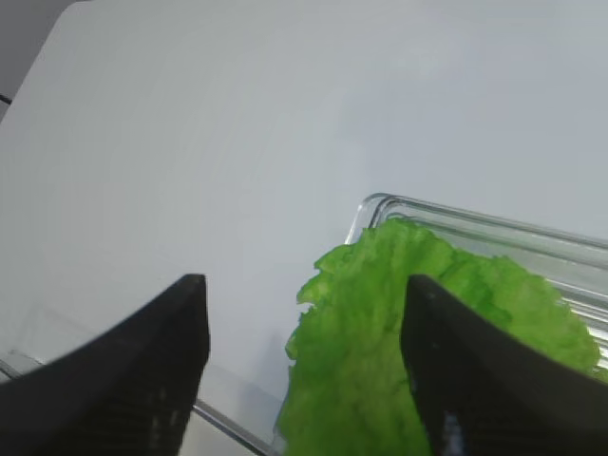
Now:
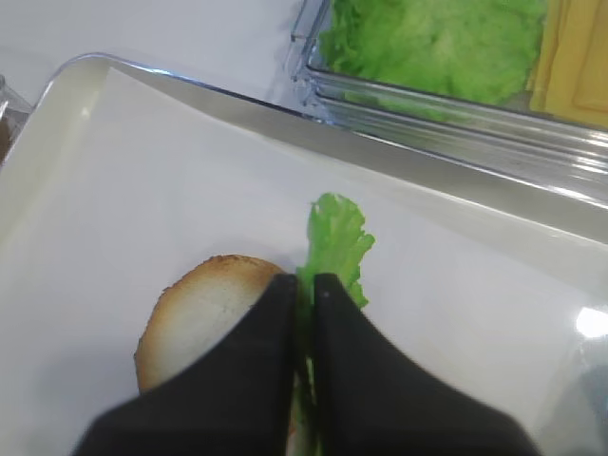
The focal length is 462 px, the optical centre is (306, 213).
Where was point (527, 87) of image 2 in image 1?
out of view
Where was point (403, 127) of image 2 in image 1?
out of view
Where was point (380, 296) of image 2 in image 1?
out of view
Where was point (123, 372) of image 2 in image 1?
out of view
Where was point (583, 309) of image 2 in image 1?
out of view
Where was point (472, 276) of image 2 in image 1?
out of view
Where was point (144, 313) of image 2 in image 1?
out of view
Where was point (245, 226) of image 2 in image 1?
out of view
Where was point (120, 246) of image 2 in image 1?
out of view
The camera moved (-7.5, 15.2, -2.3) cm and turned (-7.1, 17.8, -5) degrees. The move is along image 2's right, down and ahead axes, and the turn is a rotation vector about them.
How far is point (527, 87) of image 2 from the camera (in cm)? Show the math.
In image 1: out of view, so can't triangulate
Depth ≈ 22.8 cm
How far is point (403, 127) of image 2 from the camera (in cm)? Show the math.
In image 1: out of view, so can't triangulate
Depth ≈ 22.9 cm
